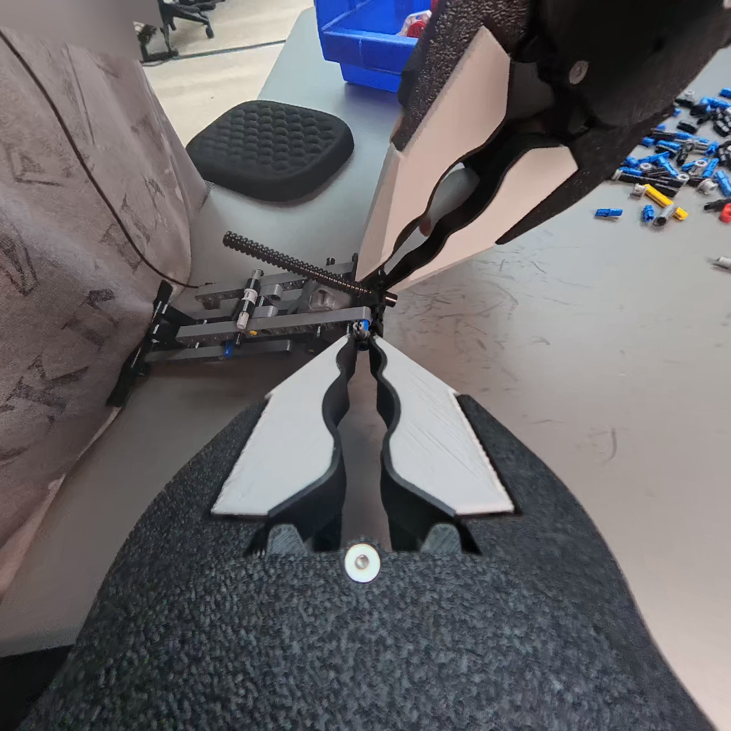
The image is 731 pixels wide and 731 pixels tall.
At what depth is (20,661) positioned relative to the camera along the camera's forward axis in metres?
0.145

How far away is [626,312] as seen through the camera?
0.631ft

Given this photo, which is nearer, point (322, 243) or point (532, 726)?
point (532, 726)

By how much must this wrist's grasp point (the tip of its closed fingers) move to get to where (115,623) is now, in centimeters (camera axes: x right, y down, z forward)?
(-3.9, 5.5, -10.5)

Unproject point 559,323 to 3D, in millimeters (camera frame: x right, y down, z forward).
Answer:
(124, -27, 196)

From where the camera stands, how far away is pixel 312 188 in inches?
11.55

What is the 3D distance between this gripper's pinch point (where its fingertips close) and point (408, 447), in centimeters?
8.3

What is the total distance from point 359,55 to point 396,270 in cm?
32.8

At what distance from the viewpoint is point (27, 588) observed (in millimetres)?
168

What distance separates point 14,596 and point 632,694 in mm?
271

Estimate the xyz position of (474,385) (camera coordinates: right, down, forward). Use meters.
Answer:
(0.066, 0.012, 0.185)

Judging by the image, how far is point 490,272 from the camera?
22.2 cm

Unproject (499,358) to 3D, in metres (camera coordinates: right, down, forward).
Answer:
(0.083, -0.004, 0.191)

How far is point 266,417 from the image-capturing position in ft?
0.285

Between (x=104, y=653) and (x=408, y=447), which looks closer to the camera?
(x=104, y=653)

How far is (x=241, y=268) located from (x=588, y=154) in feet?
0.783

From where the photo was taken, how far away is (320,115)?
1.053 ft

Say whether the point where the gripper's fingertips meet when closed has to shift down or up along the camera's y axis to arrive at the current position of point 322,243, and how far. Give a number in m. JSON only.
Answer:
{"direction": "up", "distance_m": 0.090}

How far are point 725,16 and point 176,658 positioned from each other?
209mm

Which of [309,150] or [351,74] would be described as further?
[351,74]

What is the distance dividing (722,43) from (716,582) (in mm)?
201

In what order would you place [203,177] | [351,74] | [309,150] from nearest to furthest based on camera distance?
[309,150] < [203,177] < [351,74]

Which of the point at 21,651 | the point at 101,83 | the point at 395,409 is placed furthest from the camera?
the point at 101,83

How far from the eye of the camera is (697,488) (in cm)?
14.6

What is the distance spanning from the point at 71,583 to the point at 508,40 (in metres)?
0.309

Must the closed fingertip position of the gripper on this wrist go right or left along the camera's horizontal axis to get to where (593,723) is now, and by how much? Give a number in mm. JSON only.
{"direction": "right", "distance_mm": 27}

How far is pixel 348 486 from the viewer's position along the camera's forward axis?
0.553ft
